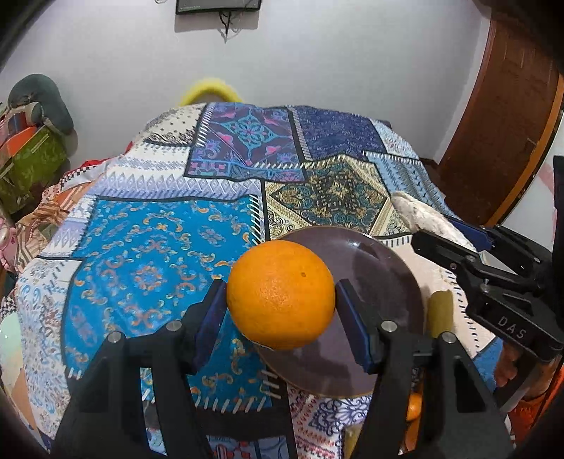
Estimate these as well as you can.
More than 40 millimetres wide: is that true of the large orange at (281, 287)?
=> yes
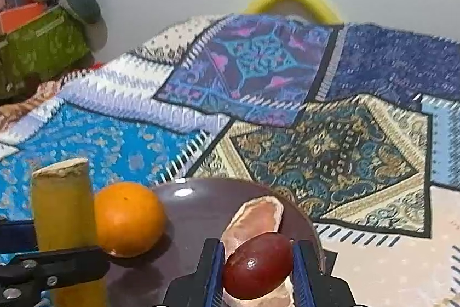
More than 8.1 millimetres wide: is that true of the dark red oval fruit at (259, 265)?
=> yes
